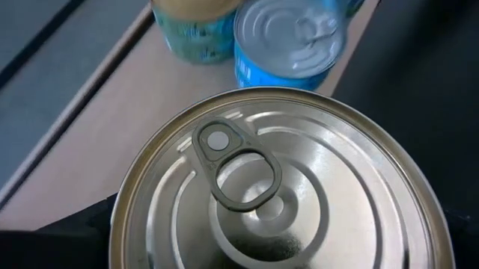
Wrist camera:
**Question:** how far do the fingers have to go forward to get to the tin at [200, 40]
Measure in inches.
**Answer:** 4.7 inches

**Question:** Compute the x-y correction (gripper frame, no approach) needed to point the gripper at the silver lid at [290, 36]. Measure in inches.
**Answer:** right 1.0 inches, up 2.5 inches

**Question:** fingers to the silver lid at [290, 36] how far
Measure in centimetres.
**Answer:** 12.1 centimetres

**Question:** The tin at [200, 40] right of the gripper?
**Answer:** no

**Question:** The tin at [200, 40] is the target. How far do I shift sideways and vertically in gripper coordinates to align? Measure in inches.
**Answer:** left 1.8 inches, up 2.4 inches

